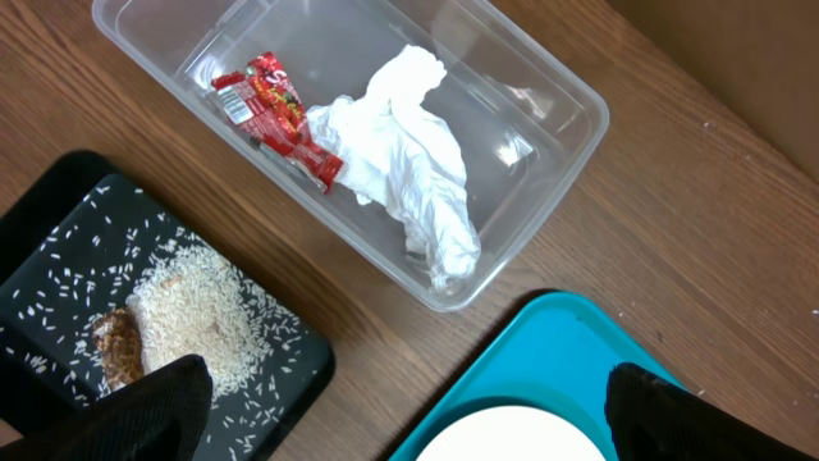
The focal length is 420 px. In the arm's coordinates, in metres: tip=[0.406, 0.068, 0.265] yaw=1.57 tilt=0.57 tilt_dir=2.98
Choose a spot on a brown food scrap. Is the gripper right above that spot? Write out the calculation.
Brown food scrap: pixel (118, 341)
Spot straight below the gripper: (378, 304)
Gap right in the image ~ -0.204 m
Gap up in the image ~ -0.029 m
Image right, in the arm's axes = (cos(yaw), sin(yaw)) = (cos(1.57), sin(1.57)) = (0.001, 1.000)
Image up, in the arm's axes = (-sin(yaw), cos(yaw)) = (-1.000, 0.001)
Move = gap right * image right + gap up * image up = -0.204 * (0.001, 1.000) + (-0.029) * (-1.000, 0.001) = (0.029, -0.204) m
New position = tip + move = (0.406, 0.068) + (0.029, -0.204) = (0.435, -0.136) m
Length of the move = sqrt(0.029**2 + (-0.204)**2) = 0.206 m
Lined up (within 0.02 m)? 0.206 >= 0.02, so no
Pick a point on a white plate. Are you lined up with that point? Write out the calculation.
White plate: pixel (504, 433)
Spot straight below the gripper: (378, 304)
Gap right in the image ~ 0.111 m
Gap up in the image ~ -0.111 m
Image right, in the arm's axes = (cos(yaw), sin(yaw)) = (cos(1.57), sin(1.57)) = (0.001, 1.000)
Image up, in the arm's axes = (-sin(yaw), cos(yaw)) = (-1.000, 0.001)
Move = gap right * image right + gap up * image up = 0.111 * (0.001, 1.000) + (-0.111) * (-1.000, 0.001) = (0.111, 0.111) m
New position = tip + move = (0.406, 0.068) + (0.111, 0.111) = (0.517, 0.179) m
Length of the move = sqrt(0.111**2 + 0.111**2) = 0.157 m
Lined up (within 0.02 m)? 0.157 >= 0.02, so no
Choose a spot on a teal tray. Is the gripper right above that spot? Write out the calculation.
Teal tray: pixel (541, 369)
Spot straight below the gripper: (378, 304)
Gap right in the image ~ 0.147 m
Gap up in the image ~ -0.058 m
Image right, in the arm's axes = (cos(yaw), sin(yaw)) = (cos(1.57), sin(1.57)) = (0.001, 1.000)
Image up, in the arm's axes = (-sin(yaw), cos(yaw)) = (-1.000, 0.001)
Move = gap right * image right + gap up * image up = 0.147 * (0.001, 1.000) + (-0.058) * (-1.000, 0.001) = (0.058, 0.147) m
New position = tip + move = (0.406, 0.068) + (0.058, 0.147) = (0.464, 0.215) m
Length of the move = sqrt(0.058**2 + 0.147**2) = 0.158 m
Lined up (within 0.02 m)? 0.158 >= 0.02, so no
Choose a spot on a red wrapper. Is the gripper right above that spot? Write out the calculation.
Red wrapper: pixel (260, 101)
Spot straight below the gripper: (378, 304)
Gap right in the image ~ -0.102 m
Gap up in the image ~ 0.169 m
Image right, in the arm's axes = (cos(yaw), sin(yaw)) = (cos(1.57), sin(1.57)) = (0.001, 1.000)
Image up, in the arm's axes = (-sin(yaw), cos(yaw)) = (-1.000, 0.001)
Move = gap right * image right + gap up * image up = -0.102 * (0.001, 1.000) + 0.169 * (-1.000, 0.001) = (-0.169, -0.102) m
New position = tip + move = (0.406, 0.068) + (-0.169, -0.102) = (0.237, -0.034) m
Length of the move = sqrt((-0.169)**2 + (-0.102)**2) = 0.197 m
Lined up (within 0.02 m)? 0.197 >= 0.02, so no
